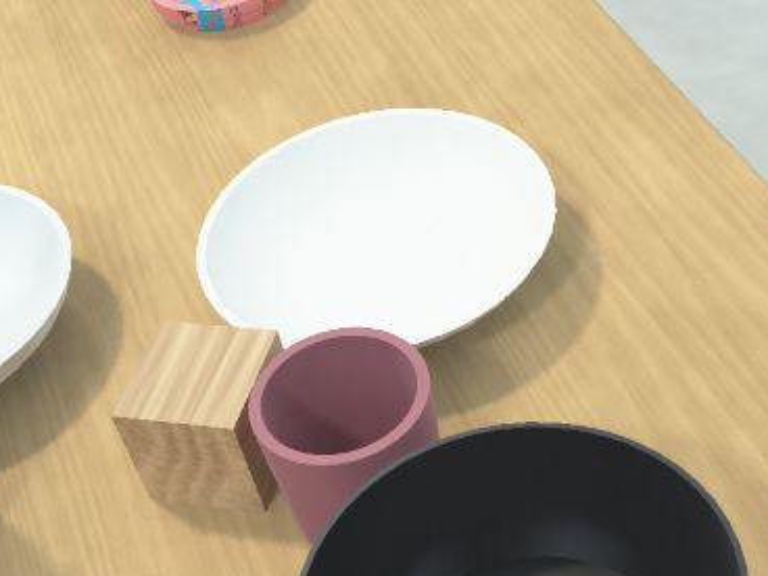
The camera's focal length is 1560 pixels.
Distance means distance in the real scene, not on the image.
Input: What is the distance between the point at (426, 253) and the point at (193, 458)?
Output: Around 11.6 cm.
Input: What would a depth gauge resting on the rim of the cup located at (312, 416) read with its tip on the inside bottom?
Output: Around 4.2 cm.
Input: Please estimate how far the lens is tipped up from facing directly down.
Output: Around 48°.
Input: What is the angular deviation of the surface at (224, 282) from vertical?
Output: Around 39°.
